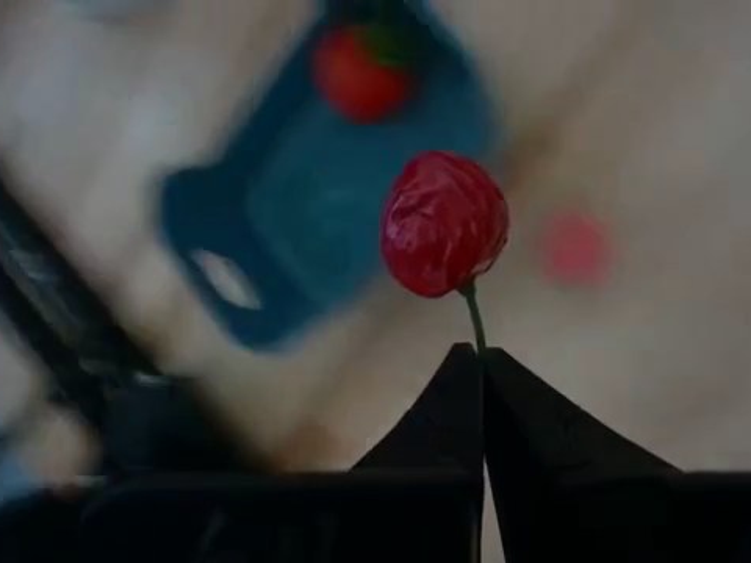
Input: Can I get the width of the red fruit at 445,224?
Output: 23 millimetres.
